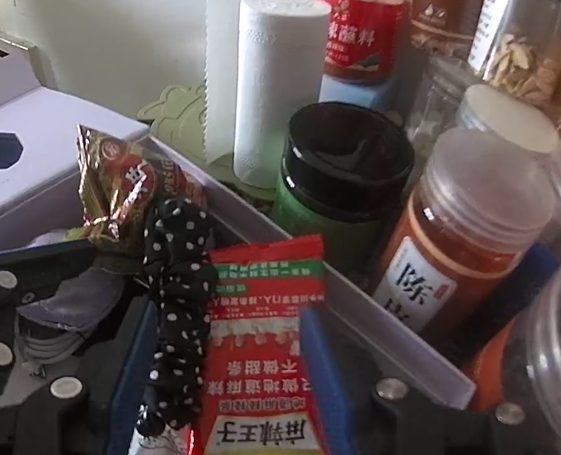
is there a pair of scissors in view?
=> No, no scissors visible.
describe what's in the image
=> A gripper reaches into a pale box holding a black polka-dot scrunchie, a red snack packet and a shiny gold-and-red wrapper, with jars and a white paper roll standing beside it.
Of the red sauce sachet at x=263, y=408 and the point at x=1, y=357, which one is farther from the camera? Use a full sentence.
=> Between the point at x=1, y=357 and the red sauce sachet at x=263, y=408, the greater distance from the camera belongs to the red sauce sachet at x=263, y=408.
